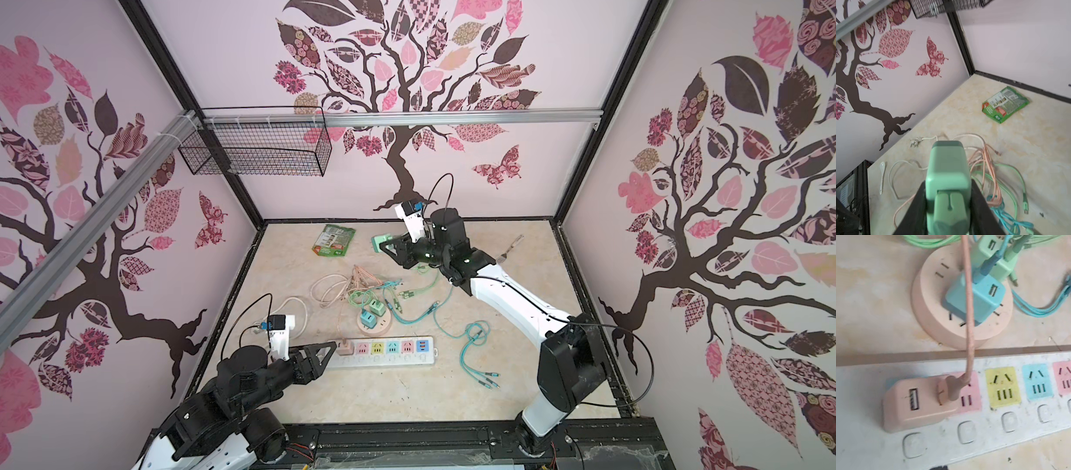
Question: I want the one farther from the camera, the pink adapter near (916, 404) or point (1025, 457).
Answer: point (1025, 457)

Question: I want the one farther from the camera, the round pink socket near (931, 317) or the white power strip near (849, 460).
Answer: round pink socket

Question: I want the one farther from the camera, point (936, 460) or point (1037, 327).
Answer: point (1037, 327)

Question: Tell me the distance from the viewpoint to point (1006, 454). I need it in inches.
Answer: 11.9

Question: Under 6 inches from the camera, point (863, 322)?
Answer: Nope.

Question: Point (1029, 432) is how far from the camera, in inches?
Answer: 11.2

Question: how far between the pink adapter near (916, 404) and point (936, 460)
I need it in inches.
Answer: 2.4

